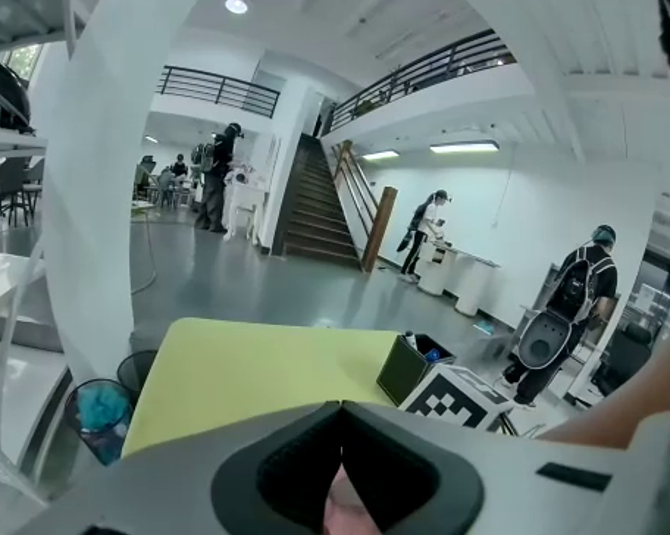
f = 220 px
Range to the surface at (501, 424)? A rough figure will do. 13 cm.
Range to the surface at (172, 160)? A rough figure will do. 439 cm.
Range to the surface at (390, 303)? A rough figure will do. 225 cm.
